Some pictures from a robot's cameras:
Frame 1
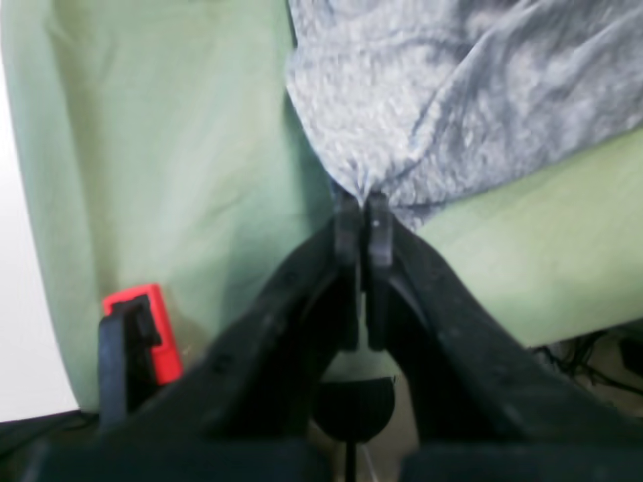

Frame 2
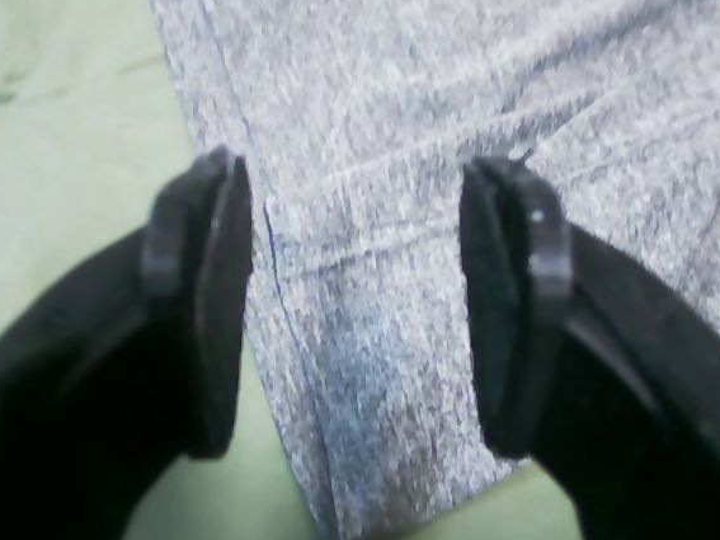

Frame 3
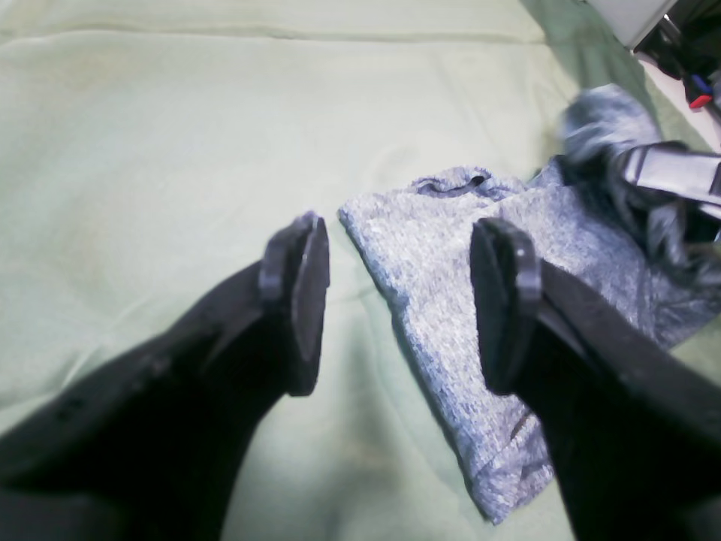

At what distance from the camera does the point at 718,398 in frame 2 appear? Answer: 0.064 m
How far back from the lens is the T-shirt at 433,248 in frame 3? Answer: 0.283 m
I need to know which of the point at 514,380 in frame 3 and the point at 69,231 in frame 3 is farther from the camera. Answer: The point at 69,231 in frame 3
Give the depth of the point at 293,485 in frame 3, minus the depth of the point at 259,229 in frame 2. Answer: -0.052 m
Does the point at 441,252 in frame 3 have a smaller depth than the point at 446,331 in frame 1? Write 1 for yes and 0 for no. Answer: 0
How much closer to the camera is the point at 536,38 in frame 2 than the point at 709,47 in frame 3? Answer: 0.321 m
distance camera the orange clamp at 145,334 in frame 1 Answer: 0.203 m
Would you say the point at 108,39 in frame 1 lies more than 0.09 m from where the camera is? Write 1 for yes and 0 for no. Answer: 1
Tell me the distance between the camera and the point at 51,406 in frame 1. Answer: 0.240 m
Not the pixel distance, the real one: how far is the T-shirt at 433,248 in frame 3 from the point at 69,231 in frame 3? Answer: 0.212 m
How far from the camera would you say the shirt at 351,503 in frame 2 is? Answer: 0.237 m
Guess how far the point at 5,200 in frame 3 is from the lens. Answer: 0.233 m
